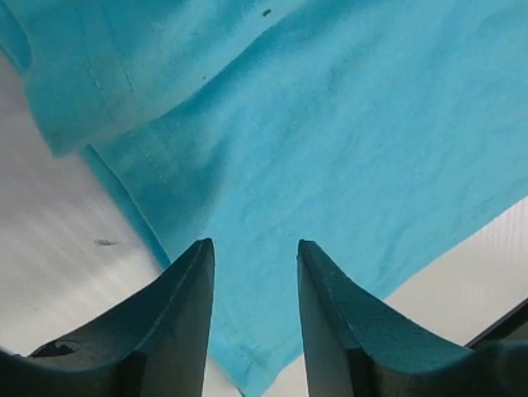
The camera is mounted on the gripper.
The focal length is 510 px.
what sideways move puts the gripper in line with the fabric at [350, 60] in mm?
34 mm to the right

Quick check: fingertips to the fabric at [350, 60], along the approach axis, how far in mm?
roughly 63 mm

